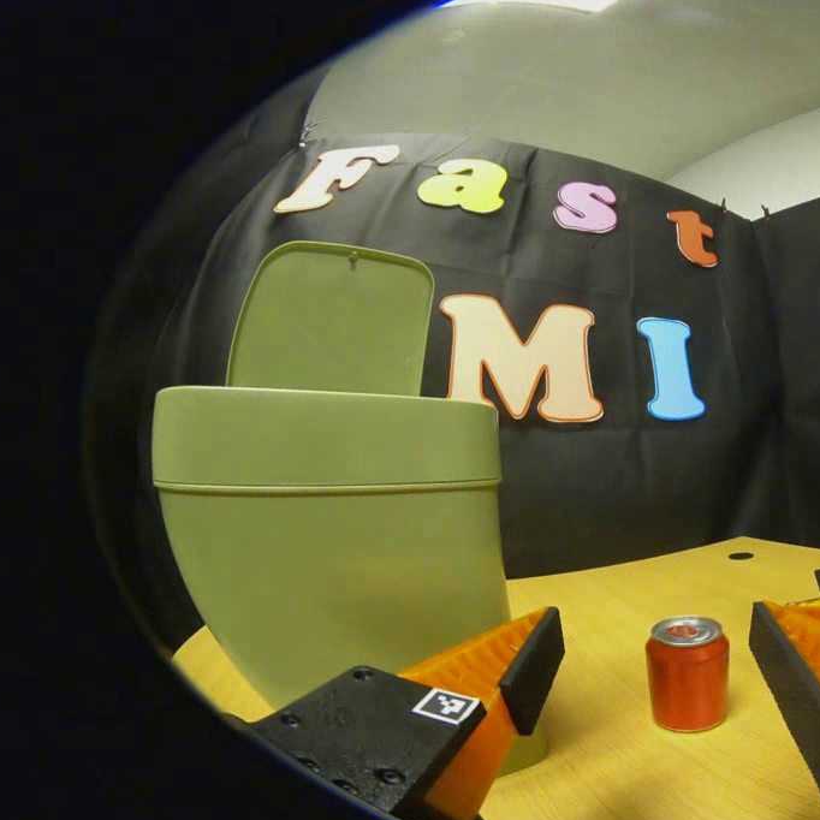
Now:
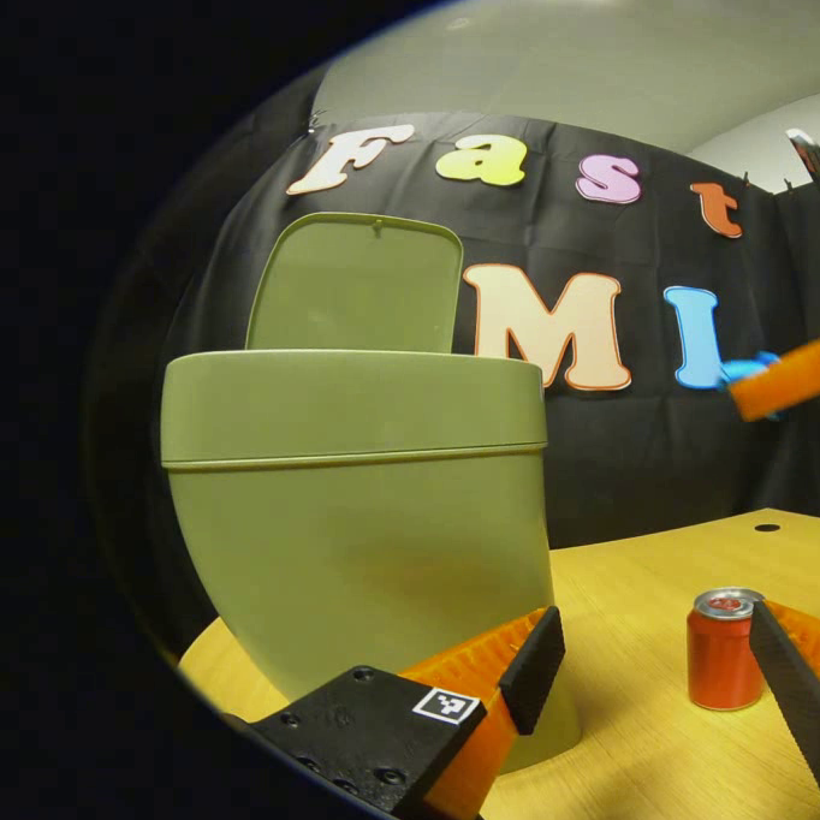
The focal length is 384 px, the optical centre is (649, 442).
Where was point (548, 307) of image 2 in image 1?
[522, 338]
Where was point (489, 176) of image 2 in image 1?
[469, 203]
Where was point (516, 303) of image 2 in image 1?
[491, 335]
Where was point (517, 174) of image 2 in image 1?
[496, 202]
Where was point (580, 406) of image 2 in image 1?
[552, 438]
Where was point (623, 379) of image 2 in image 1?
[595, 411]
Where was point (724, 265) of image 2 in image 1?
[698, 294]
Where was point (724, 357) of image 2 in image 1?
[696, 389]
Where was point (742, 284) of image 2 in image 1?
[716, 314]
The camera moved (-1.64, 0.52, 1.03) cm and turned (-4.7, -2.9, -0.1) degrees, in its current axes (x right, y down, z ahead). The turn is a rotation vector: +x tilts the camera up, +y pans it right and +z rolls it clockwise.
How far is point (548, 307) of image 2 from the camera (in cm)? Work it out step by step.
Match in image 1: (522, 338)
Lens distortion: too large to triangulate
Depth by eye ~ 67.7 cm
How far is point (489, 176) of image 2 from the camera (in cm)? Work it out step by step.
Match in image 1: (469, 203)
Lens distortion: too large to triangulate
Depth by eye ~ 58.6 cm
